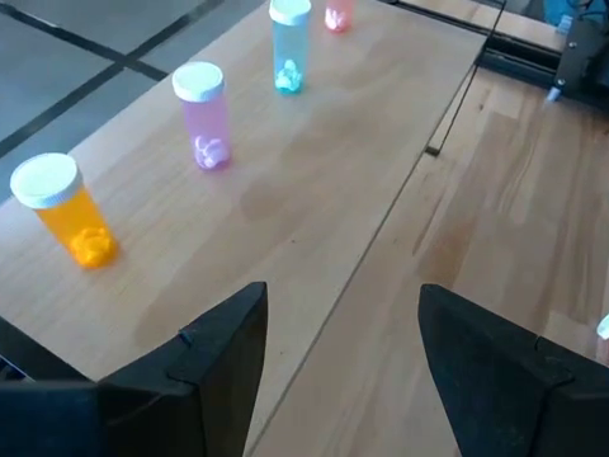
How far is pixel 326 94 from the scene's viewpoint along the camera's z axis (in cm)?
30.9

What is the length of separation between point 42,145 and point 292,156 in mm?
1718

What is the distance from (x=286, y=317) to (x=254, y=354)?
4.77 inches

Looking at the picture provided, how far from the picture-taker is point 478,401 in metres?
0.076

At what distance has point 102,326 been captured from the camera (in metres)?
0.201

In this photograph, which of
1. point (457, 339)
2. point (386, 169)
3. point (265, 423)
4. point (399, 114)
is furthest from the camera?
point (399, 114)

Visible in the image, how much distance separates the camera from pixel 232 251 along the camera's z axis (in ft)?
0.747

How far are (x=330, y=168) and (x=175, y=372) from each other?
8.55 inches

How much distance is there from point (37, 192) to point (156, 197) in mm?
80

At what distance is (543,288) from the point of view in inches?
15.31

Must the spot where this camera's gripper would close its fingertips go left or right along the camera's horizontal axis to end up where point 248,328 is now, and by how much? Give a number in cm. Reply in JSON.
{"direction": "left", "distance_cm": 2.4}

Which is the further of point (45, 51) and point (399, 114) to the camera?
point (45, 51)

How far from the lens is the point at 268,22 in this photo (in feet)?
1.196

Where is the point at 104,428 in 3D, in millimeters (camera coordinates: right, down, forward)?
(-17, 17, 35)

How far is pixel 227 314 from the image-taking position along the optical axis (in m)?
0.084

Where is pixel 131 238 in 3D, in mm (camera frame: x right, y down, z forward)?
(-96, 5, 230)

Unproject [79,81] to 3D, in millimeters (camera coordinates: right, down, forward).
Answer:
(-1010, -657, 1858)

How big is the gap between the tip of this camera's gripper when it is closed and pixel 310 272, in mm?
113

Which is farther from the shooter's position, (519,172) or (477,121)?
(477,121)

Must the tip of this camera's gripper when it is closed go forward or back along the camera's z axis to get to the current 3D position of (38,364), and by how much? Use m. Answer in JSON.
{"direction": "forward", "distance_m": 0.048}

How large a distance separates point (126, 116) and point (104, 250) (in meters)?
0.117

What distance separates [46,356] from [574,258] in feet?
1.482

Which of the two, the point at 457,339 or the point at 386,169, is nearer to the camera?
the point at 457,339

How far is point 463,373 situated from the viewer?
8.1 centimetres

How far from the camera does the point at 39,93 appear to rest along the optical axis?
180.6 centimetres

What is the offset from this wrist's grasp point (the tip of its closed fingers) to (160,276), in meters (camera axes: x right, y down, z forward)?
(-0.088, 0.005, 0.109)

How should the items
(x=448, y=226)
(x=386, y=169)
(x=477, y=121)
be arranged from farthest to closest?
(x=477, y=121) → (x=448, y=226) → (x=386, y=169)
